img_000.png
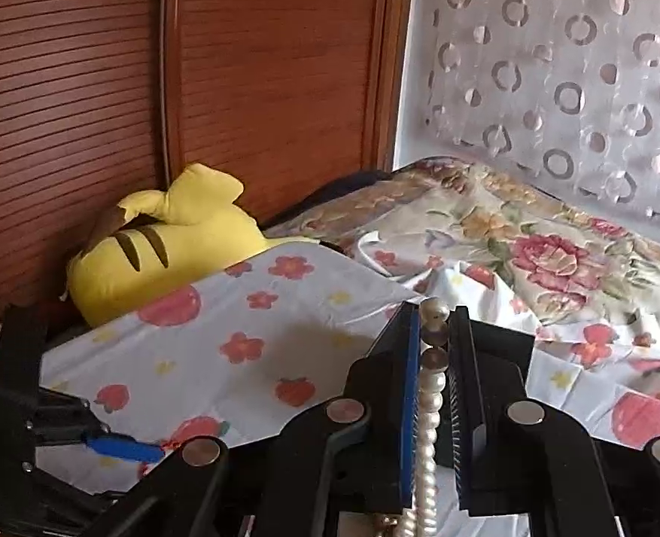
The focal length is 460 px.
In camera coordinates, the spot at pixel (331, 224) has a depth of 1.15 metres.
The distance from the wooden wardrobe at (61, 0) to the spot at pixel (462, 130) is 1.99 metres.
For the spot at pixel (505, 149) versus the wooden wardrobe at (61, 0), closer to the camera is the wooden wardrobe at (61, 0).
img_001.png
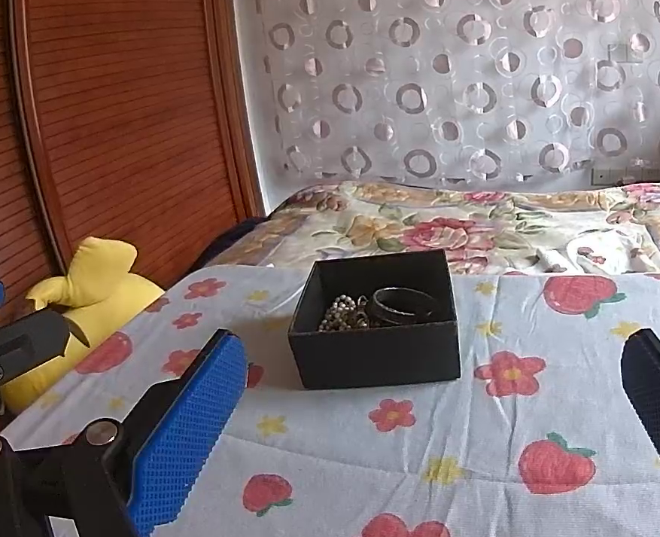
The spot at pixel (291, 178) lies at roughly 2.51 metres from the camera.
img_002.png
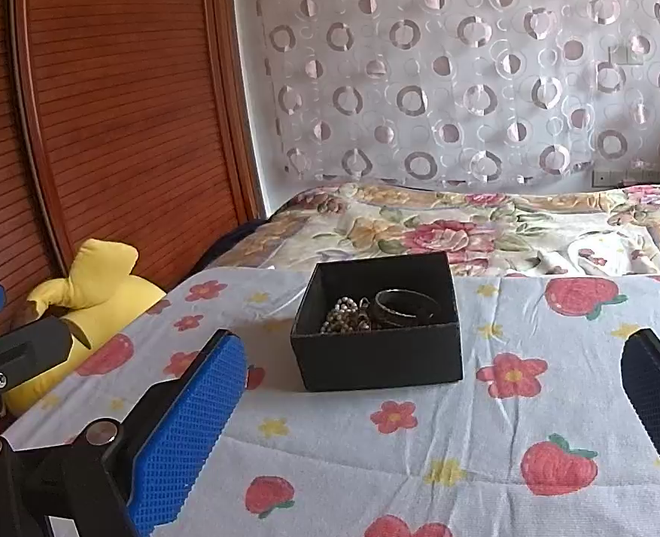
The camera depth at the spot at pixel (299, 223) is 1.40 metres.
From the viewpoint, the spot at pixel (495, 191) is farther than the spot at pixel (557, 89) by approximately 0.33 metres.
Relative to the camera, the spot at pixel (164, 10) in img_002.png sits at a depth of 1.09 metres.
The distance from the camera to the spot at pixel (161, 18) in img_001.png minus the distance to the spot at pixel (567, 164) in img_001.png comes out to -0.84 metres.
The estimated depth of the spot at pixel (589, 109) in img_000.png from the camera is 1.73 metres.
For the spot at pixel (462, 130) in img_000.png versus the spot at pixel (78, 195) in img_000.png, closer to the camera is the spot at pixel (78, 195) in img_000.png.
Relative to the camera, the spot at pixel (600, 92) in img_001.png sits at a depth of 1.71 metres.
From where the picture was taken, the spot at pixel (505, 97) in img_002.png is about 1.90 metres away.
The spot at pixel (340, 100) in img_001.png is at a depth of 2.21 metres.
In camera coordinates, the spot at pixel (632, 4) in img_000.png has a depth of 1.39 metres.
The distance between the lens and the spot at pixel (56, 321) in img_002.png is 0.16 metres.
